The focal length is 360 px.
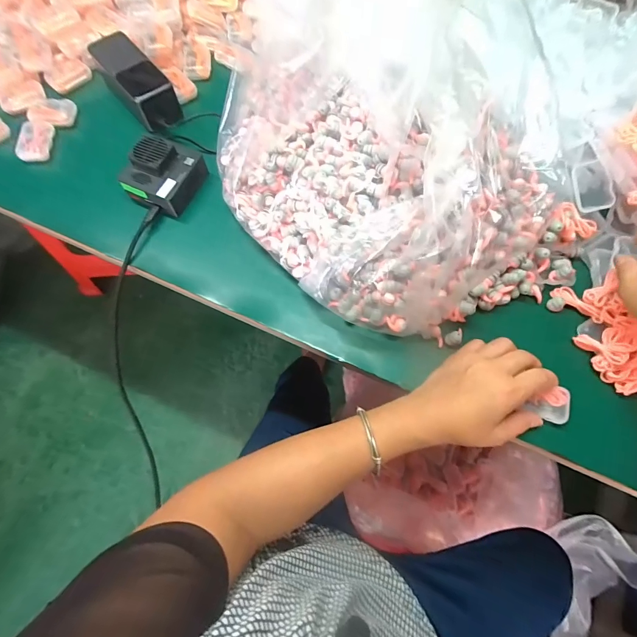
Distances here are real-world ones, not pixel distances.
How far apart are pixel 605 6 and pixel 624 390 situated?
1.809 ft

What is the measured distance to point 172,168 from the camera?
41.5cm

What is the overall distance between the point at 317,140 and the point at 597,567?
1.005m

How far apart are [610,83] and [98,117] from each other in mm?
640

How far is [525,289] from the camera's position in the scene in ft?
1.296

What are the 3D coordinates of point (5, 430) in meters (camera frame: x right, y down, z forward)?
(-0.896, 0.321, 1.039)

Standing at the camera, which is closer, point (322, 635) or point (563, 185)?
point (322, 635)

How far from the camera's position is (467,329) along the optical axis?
15.82 inches

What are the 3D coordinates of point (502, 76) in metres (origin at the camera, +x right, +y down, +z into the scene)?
(0.143, -0.188, 0.282)

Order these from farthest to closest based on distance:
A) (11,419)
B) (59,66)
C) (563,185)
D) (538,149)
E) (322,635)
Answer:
(11,419) > (59,66) > (563,185) > (538,149) > (322,635)

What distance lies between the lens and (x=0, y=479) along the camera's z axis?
102.4 centimetres

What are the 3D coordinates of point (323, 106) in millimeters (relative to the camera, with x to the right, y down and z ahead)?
(5, -241, 414)

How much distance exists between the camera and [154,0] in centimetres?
50.8

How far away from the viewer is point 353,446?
0.315 m

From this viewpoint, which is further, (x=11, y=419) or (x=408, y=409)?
(x=11, y=419)

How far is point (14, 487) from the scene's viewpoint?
102.1cm

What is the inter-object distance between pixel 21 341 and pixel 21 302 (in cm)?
11.5

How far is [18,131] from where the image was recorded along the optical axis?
1.469 feet

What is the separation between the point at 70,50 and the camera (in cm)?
47.1

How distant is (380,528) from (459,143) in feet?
1.716

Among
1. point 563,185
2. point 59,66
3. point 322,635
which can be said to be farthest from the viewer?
point 59,66

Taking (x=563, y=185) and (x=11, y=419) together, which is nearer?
(x=563, y=185)

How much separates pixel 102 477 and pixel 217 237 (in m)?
0.937
